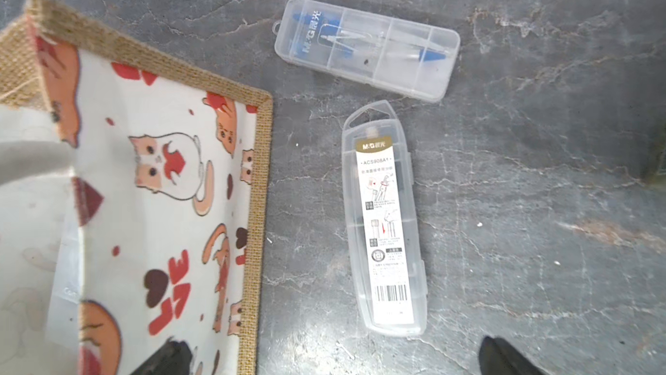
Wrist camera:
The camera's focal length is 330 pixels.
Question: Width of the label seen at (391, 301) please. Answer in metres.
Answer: 0.024 meters

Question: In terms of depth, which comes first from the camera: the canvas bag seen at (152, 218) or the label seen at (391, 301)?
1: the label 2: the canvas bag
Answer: 2: the canvas bag

